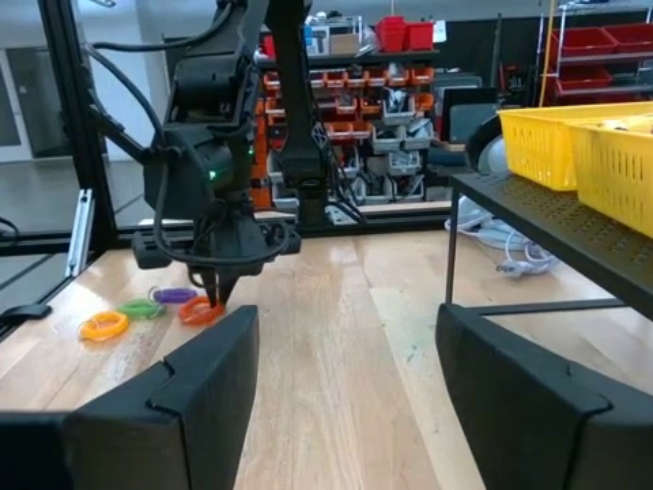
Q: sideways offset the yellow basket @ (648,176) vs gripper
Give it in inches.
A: 6.7in to the right.
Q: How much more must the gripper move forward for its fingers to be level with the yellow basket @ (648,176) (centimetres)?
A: 13.2cm.
